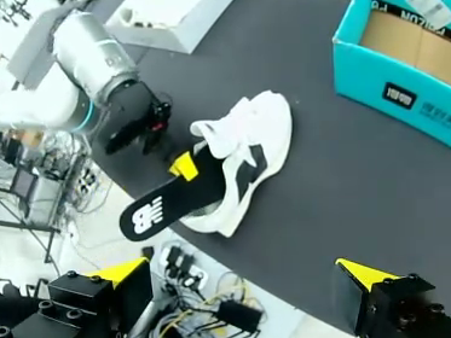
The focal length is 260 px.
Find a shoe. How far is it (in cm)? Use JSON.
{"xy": [248, 139], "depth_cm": 41.6}
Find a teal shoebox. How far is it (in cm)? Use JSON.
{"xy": [423, 54], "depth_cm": 41.9}
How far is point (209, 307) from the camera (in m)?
1.087
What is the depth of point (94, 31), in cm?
33.9
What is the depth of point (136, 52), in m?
0.715
